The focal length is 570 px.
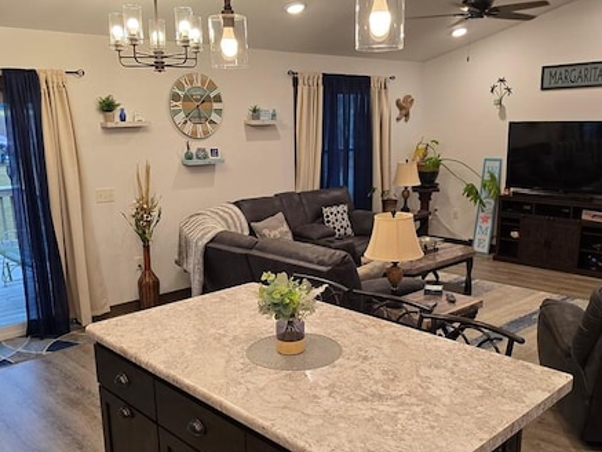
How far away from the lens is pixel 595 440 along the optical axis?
2892mm

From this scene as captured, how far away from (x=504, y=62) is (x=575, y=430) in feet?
17.8

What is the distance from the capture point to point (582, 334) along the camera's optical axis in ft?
9.22

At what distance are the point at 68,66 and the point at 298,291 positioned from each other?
3882 millimetres

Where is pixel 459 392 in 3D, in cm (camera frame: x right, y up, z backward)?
(47, -49, -164)

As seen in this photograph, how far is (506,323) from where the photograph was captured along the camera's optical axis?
4.93 meters

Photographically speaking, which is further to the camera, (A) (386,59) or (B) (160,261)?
(A) (386,59)

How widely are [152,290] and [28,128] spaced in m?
1.70

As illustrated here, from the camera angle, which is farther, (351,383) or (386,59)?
(386,59)

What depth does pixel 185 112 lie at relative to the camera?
5661mm

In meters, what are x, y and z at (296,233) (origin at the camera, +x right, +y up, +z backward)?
(-0.05, -0.09, -6.27)

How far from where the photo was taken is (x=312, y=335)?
2122 millimetres

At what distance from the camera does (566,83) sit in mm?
6749

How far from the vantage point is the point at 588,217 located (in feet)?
20.8

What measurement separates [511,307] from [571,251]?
5.38 feet

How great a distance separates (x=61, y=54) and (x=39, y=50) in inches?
6.8

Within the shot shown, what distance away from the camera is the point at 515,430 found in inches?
58.4

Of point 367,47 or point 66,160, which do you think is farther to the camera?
point 66,160

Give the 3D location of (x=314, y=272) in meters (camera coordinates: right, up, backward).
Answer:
(0.10, -0.32, -3.92)

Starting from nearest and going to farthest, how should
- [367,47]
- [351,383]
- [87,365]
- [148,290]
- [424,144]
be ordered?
[351,383] → [367,47] → [87,365] → [148,290] → [424,144]

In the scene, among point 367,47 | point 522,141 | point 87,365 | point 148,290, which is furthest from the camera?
point 522,141

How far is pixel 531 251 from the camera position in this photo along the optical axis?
684cm

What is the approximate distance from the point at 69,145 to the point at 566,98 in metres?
5.49
